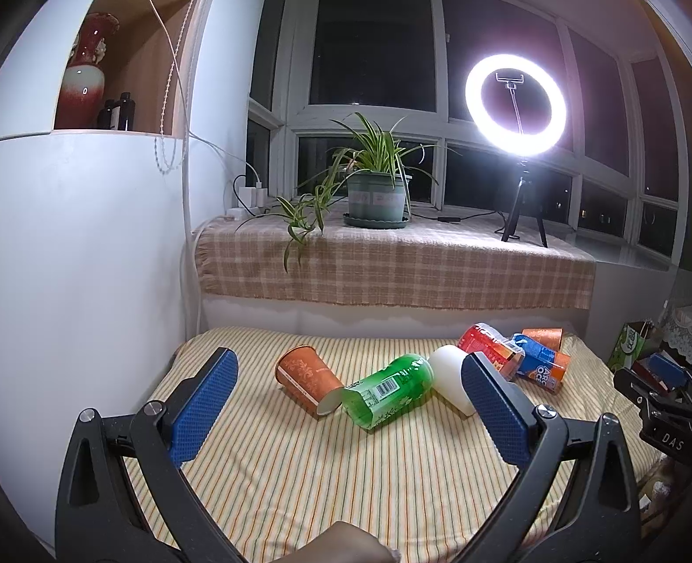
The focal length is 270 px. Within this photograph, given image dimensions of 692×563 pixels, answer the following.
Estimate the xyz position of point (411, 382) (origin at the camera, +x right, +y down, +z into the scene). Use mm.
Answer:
(84, 130, 325)

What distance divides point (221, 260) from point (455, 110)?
3.869ft

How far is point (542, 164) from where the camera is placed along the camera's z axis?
1.057 m

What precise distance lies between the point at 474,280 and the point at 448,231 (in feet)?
0.457

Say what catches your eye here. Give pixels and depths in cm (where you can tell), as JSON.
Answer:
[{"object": "red cup", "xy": [488, 344], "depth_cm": 36.3}, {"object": "orange paper cup", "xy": [307, 379], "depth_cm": 32.4}, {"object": "ring light", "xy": [515, 100]}, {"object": "white cup", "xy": [451, 377], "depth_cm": 32.9}, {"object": "potted plant", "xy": [376, 195], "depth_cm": 53.7}, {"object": "white cabinet", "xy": [82, 261]}]

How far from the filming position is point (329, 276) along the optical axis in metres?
0.499

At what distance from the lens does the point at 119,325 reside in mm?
304

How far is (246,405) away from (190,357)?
165 mm

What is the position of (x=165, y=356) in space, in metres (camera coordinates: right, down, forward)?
(-0.348, 0.146, 0.423)

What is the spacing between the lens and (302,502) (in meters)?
0.205

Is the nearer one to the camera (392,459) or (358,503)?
(358,503)

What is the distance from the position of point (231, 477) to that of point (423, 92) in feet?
4.606

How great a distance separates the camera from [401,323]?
53.1 centimetres

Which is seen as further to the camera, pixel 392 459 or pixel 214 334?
pixel 214 334

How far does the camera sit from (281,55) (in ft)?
2.886

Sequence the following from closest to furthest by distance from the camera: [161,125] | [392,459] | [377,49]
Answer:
[392,459], [161,125], [377,49]

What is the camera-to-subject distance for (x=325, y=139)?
1.125 metres

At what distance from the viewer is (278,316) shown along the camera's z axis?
0.540 m
